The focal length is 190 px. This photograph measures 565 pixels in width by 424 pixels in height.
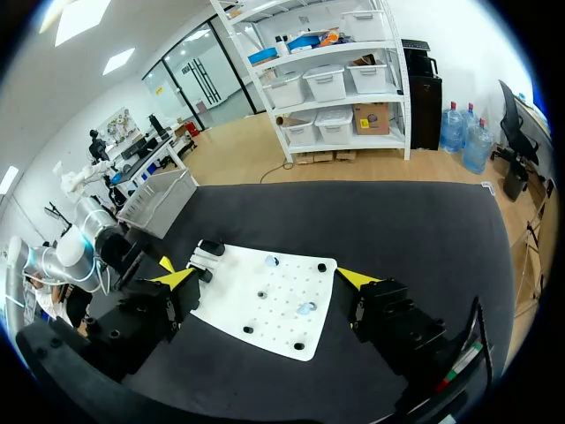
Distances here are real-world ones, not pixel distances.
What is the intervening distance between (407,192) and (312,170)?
1.411m

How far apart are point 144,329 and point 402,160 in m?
1.798

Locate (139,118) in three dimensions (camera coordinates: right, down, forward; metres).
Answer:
(-3.354, -2.230, 3.503)

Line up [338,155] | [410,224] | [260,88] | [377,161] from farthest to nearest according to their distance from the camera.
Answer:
[338,155]
[377,161]
[260,88]
[410,224]

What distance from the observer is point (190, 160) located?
3162mm

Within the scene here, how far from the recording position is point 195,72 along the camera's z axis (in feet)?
9.881

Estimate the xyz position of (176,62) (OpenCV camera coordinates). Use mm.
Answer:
(-2127, -3214, 2823)

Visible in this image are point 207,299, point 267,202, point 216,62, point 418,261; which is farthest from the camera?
point 216,62

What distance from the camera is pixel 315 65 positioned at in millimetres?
1359

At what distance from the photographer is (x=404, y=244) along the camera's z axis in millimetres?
235

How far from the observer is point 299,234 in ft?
1.080

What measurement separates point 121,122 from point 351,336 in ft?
16.506

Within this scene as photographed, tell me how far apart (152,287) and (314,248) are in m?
0.267

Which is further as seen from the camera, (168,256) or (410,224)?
(168,256)

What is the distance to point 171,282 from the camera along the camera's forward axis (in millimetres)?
79

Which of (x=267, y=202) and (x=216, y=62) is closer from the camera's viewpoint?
(x=267, y=202)

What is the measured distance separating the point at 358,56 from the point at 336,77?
0.572 metres

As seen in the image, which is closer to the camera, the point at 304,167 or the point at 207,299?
the point at 207,299

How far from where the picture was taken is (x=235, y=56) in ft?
8.478

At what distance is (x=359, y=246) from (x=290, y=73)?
166.7 cm

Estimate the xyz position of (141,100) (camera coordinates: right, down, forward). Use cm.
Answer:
(-337.9, -276.1, 339.8)

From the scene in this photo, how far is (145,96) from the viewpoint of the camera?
11.365 feet

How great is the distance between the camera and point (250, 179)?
1.935m
